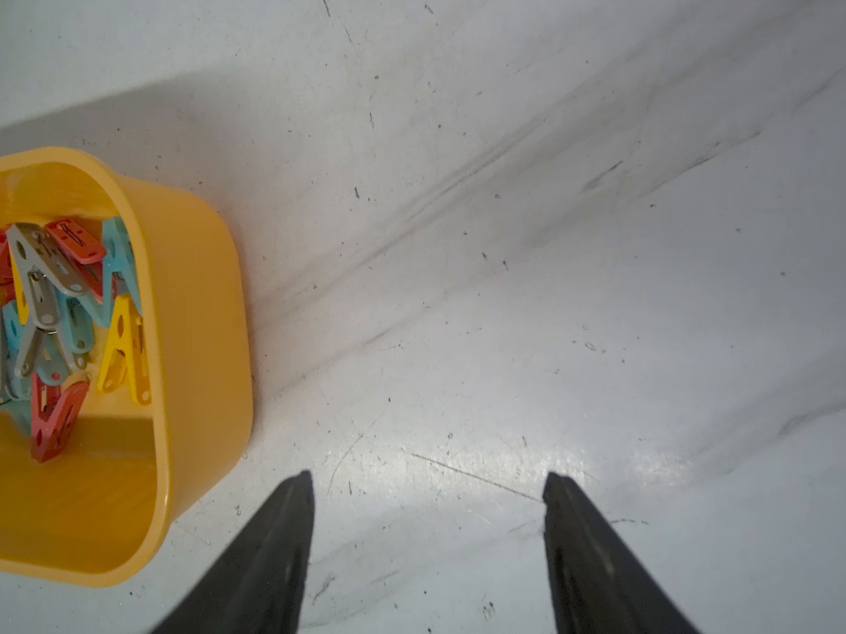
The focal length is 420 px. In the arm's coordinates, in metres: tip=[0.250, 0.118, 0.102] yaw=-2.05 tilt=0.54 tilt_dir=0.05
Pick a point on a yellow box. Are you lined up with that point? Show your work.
Yellow box: pixel (69, 519)
Going straight down, the gripper lands at: (492, 388)
Error right in the image ≈ -0.205 m
Error up in the image ≈ -0.072 m
Image right, in the arm's axes = (cos(yaw), sin(yaw)) = (cos(-2.05), sin(-2.05)) = (-0.461, -0.887)
Image up, in the arm's axes = (-sin(yaw), cos(yaw)) = (0.887, -0.461)
Move = error right × image right + error up × image up = -0.205 × (-0.461, -0.887) + (-0.072) × (0.887, -0.461) = (0.031, 0.215) m
Target = tip + move = (0.250, 0.118) + (0.031, 0.215) = (0.281, 0.333) m
Length of the move = √(0.031² + 0.215²) = 0.217 m
Lined up (within 0.02 m)? 0.217 ≥ 0.02, so no
